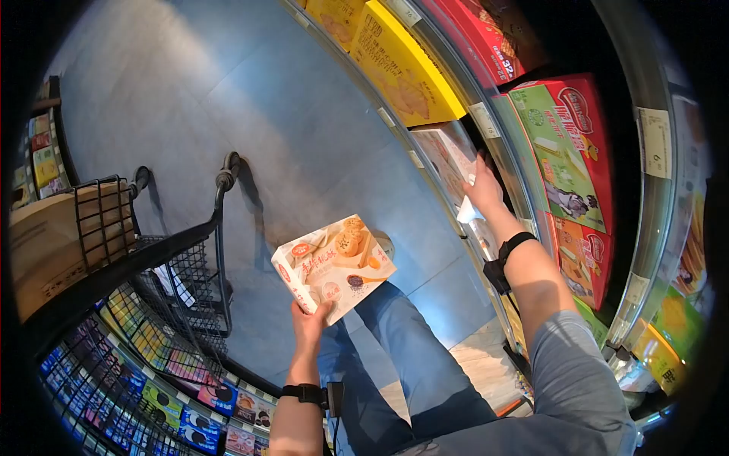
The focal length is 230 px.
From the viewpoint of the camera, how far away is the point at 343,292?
503mm

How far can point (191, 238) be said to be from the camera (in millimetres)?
447

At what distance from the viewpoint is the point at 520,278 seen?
0.30 metres

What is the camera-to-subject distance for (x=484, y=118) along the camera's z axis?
314 millimetres

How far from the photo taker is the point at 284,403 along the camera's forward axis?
0.28m

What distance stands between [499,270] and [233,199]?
870mm

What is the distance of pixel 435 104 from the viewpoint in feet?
1.25

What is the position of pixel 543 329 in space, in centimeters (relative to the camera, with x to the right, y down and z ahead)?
(20.8, 11.5, 19.7)

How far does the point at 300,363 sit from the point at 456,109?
1.734 ft

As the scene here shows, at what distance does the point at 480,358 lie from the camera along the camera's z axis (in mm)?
1593

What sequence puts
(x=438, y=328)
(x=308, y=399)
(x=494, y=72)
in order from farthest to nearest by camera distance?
(x=438, y=328)
(x=308, y=399)
(x=494, y=72)

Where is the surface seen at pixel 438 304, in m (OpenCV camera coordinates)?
(0.398, 0.398, 1.201)

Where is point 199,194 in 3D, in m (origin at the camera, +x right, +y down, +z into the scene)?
(-0.635, -0.142, 0.718)

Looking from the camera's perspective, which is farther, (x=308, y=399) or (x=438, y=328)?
(x=438, y=328)

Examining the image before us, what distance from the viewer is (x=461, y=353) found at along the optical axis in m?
1.48

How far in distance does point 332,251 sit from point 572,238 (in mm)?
516

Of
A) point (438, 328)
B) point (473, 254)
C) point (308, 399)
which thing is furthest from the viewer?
point (438, 328)

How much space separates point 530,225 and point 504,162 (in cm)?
15.0

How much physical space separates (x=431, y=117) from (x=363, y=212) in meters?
0.51

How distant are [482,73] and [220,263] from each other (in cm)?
88.3

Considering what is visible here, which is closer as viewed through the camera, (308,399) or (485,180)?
(308,399)

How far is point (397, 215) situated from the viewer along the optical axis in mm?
922

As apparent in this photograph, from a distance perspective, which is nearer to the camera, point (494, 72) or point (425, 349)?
point (494, 72)
